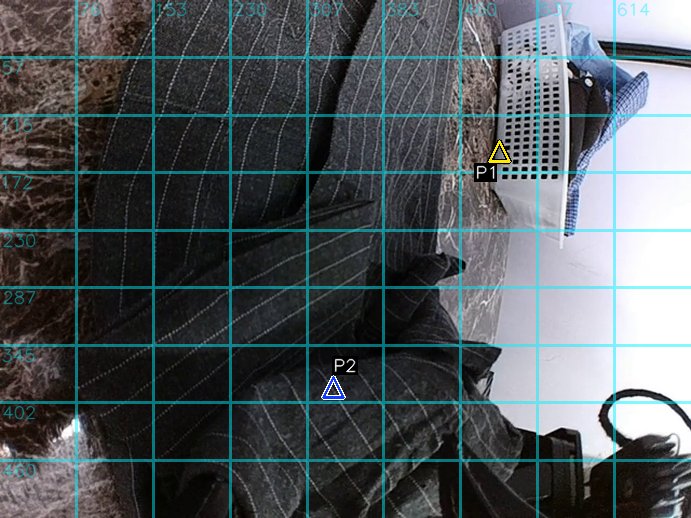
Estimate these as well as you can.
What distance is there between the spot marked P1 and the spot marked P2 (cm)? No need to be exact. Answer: That's roughly 44 cm.
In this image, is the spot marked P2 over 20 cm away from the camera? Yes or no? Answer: No.
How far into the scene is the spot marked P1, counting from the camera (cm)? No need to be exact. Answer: 45 cm.
